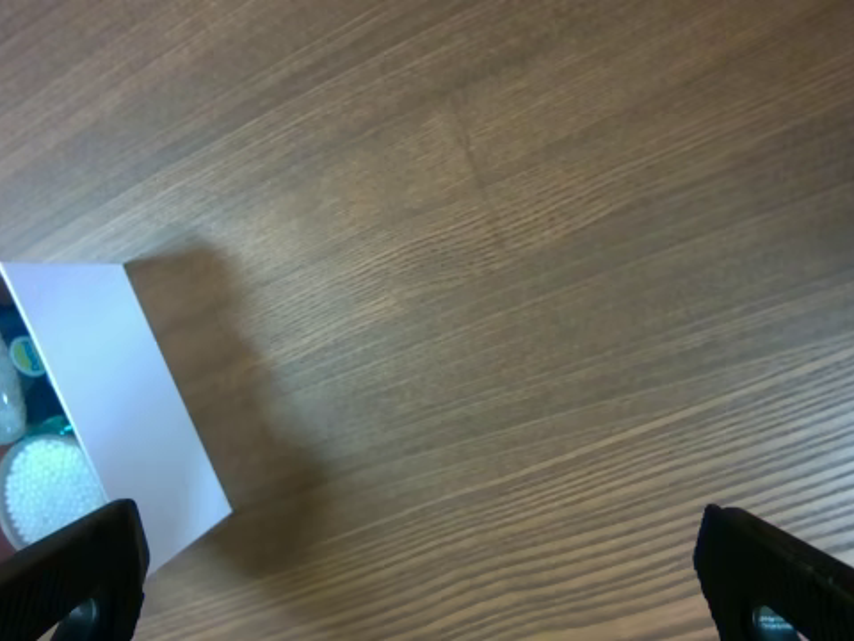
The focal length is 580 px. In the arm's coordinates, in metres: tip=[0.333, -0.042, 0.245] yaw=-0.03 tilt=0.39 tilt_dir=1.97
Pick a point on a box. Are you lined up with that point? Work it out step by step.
Box: pixel (75, 300)
Going straight down, the gripper lands at: (510, 346)
Error right in the image ≈ -0.261 m
Error up in the image ≈ 0.024 m
Image right, in the arm's axes = (cos(yaw), sin(yaw)) = (cos(-0.03), sin(-0.03)) = (1.000, -0.030)
Image up, in the arm's axes = (-sin(yaw), cos(yaw)) = (0.030, 1.000)
Move = error right × image right + error up × image up = -0.261 × (1.000, -0.030) + 0.024 × (0.030, 1.000) = (-0.260, 0.032) m
Target = tip + move = (0.333, -0.042) + (-0.260, 0.032) = (0.073, -0.010) m
Distance to move = √((-0.260)² + 0.032²) = 0.262 m
Lined up (within 0.02 m)? 0.262 ≥ 0.02, so no
